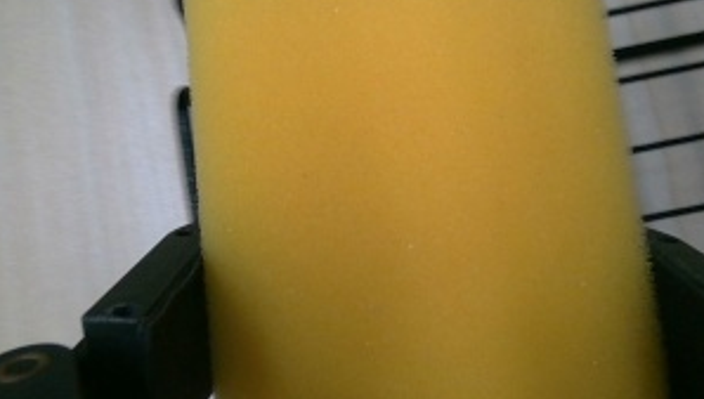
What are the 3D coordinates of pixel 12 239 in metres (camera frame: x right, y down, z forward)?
(-0.114, 0.014, 0.174)

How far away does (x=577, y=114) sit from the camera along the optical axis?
0.077m

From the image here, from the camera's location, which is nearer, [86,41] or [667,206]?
[667,206]

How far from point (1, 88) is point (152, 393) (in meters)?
0.165

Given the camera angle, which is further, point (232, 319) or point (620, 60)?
point (620, 60)

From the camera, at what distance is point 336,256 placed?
0.076 m

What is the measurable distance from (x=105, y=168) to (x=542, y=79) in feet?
0.488

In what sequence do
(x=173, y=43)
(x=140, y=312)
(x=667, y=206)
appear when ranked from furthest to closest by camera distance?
(x=173, y=43) > (x=667, y=206) > (x=140, y=312)

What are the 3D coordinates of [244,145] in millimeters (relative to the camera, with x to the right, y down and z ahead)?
(-16, -8, 79)

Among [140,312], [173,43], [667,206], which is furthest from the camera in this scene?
[173,43]

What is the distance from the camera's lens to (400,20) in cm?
7.9

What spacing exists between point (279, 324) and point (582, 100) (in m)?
0.057

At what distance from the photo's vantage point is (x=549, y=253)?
0.244 ft

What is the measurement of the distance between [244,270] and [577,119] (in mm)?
55

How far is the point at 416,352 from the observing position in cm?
7.4

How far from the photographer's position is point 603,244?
2.98 inches

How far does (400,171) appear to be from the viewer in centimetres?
7.6

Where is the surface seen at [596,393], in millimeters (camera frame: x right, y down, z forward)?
(36, 28, 73)

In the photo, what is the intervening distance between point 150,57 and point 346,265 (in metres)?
0.137

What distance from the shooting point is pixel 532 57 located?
0.077 metres

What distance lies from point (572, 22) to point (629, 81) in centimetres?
10.1

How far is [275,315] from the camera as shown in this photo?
0.251ft

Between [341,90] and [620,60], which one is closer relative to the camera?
[341,90]
